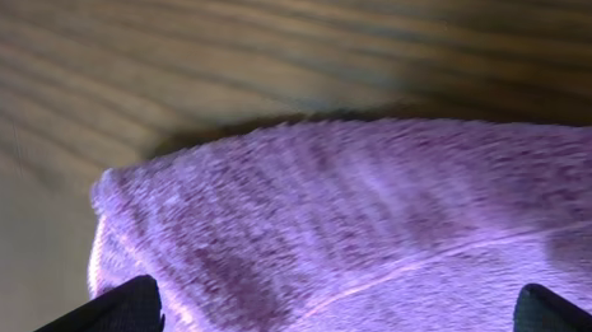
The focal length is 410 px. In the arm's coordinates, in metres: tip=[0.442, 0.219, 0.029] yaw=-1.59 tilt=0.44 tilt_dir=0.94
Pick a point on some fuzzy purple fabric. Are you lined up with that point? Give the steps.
Fuzzy purple fabric: at (343, 241)
Where the gripper would land: (369, 264)
Error right in the picture ≈ -0.008 m
Error up in the picture ≈ 0.006 m
Picture right, in the arm's axes = (cos(yaw), sin(yaw)) = (cos(-1.59), sin(-1.59)) = (-0.019, -1.000)
Picture up, in the arm's axes = (-sin(yaw), cos(yaw)) = (1.000, -0.019)
Move = error right × picture right + error up × picture up = -0.008 × (-0.019, -1.000) + 0.006 × (1.000, -0.019) = (0.006, 0.008) m
Target = tip + move = (0.442, 0.219) + (0.006, 0.008) = (0.448, 0.227) m
Length of the move = √(0.006² + 0.008²) = 0.010 m
Lined up (within 0.02 m)? 0.010 < 0.02, so yes
